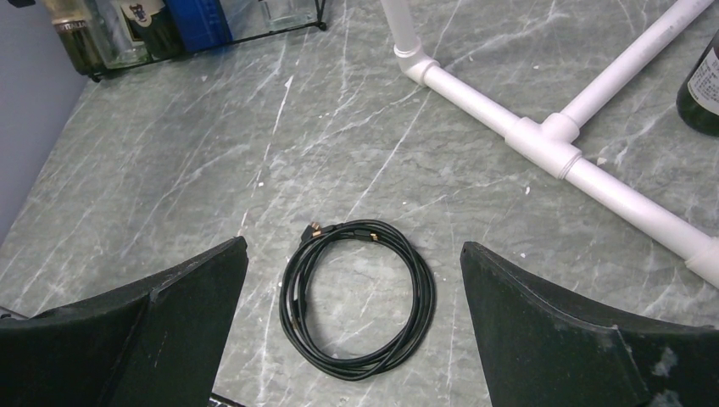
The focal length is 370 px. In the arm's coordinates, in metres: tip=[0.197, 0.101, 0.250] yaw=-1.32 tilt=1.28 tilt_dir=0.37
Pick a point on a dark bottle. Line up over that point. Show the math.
Dark bottle: pixel (697, 97)
Where the gripper would land: (448, 309)
Error right in the image ≈ 0.233 m
Error up in the image ≈ 0.164 m
Image right, in the arm's axes = (cos(yaw), sin(yaw)) = (cos(-1.32), sin(-1.32)) = (0.248, -0.969)
Image up, in the arm's axes = (-sin(yaw), cos(yaw)) = (0.969, 0.248)
Move = error right × image right + error up × image up = 0.233 × (0.248, -0.969) + 0.164 × (0.969, 0.248) = (0.217, -0.185) m
New position = tip + move = (0.197, 0.101) + (0.217, -0.185) = (0.414, -0.084) m
Distance to move = √(0.217² + (-0.185)²) = 0.285 m
Lined up before moving (within 0.02 m)? 0.285 ≥ 0.02, so no
